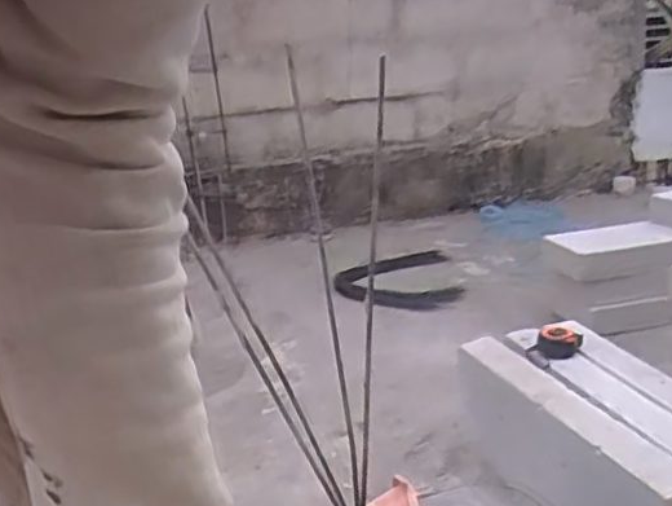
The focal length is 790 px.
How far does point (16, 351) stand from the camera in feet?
1.12

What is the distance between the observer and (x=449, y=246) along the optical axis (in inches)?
106.18

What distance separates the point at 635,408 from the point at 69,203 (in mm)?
1062

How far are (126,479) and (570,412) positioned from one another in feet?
3.27

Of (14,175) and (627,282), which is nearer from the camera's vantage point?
(14,175)

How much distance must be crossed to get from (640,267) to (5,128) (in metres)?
1.67

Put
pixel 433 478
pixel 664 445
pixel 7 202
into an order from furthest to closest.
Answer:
pixel 433 478 → pixel 664 445 → pixel 7 202

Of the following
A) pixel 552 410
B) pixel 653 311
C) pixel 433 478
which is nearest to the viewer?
pixel 552 410

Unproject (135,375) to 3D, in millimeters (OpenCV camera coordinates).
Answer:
(-87, 54, 347)

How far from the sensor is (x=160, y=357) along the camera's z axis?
353 millimetres

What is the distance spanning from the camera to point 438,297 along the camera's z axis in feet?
7.86

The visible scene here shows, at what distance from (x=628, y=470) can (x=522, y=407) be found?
0.919ft

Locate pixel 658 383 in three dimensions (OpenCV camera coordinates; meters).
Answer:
(0.539, 0.218, 1.276)

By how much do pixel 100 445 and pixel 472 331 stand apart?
1.93 meters

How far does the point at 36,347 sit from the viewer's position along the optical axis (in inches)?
13.32

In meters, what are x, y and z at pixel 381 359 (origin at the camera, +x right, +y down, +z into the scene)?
(0.125, 0.287, 2.114)

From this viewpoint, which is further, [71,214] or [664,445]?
[664,445]

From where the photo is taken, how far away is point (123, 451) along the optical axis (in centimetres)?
34.3

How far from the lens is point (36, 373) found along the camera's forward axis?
13.40 inches

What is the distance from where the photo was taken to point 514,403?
4.341 feet

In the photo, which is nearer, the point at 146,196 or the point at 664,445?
the point at 146,196

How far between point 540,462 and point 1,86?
1.11m

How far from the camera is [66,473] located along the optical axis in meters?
0.34
